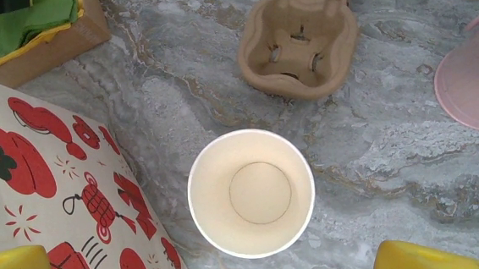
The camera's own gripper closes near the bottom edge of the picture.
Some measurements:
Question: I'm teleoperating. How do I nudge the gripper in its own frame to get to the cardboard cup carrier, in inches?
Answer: 3.8 right, 1.5 up and 11.1 forward

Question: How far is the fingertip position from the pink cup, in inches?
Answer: 11.7

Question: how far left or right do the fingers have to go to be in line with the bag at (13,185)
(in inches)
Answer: 4.4 left

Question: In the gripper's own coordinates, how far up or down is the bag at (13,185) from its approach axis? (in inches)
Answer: 1.4 down

